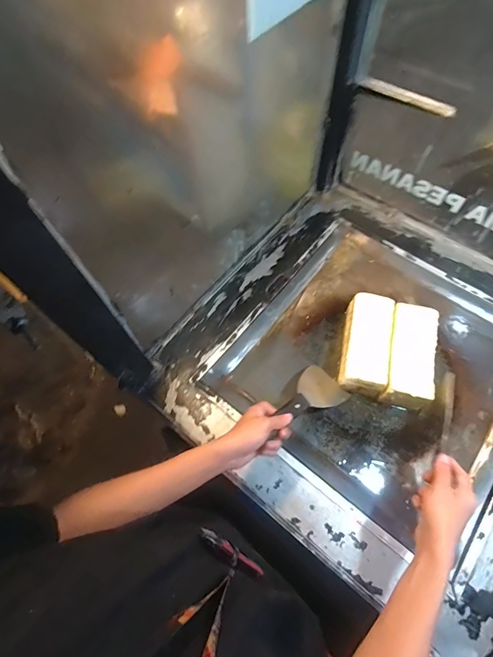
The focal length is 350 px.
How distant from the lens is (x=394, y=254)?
817 millimetres

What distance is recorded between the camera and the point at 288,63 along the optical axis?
1.128 meters

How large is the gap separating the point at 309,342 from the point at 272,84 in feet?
3.082

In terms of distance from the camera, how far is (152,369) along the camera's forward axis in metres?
0.684

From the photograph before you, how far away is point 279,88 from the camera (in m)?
1.181

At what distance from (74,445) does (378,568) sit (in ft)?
4.281

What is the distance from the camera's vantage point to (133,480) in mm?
444

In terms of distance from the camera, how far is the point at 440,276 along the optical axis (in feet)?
2.566

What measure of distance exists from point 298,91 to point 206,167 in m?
0.400

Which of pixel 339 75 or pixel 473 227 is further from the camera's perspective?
pixel 473 227

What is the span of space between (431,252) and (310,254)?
0.275 metres

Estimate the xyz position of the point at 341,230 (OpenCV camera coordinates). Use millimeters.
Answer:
(227, -235, 849)

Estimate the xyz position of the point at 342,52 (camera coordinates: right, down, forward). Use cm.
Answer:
(16.8, -48.5, 62.2)

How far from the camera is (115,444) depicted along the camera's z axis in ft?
5.009

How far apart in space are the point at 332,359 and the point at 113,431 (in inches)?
46.23

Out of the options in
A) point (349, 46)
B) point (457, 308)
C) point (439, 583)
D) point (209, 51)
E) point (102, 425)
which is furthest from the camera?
point (102, 425)

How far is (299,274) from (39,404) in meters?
1.247

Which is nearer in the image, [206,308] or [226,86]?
[206,308]

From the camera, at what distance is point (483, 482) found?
604mm

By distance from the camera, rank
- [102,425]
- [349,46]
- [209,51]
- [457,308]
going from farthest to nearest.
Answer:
[102,425] > [209,51] > [457,308] > [349,46]

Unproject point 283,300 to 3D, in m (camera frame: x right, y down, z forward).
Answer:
(0.080, -0.060, 0.767)

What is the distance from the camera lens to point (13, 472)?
131.7 centimetres

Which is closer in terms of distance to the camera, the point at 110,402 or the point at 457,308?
the point at 457,308
